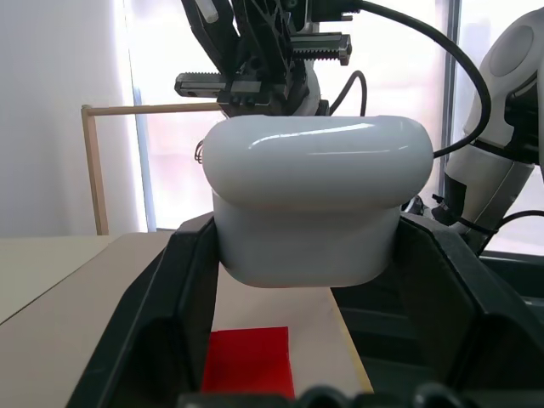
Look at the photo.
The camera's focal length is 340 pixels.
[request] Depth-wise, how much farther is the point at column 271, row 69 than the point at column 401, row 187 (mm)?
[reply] Roughly 100 mm.
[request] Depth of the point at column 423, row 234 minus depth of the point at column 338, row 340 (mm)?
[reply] Roughly -244 mm.
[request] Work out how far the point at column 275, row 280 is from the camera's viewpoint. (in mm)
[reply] Roughly 93 mm.
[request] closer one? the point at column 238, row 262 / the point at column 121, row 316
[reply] The point at column 121, row 316.
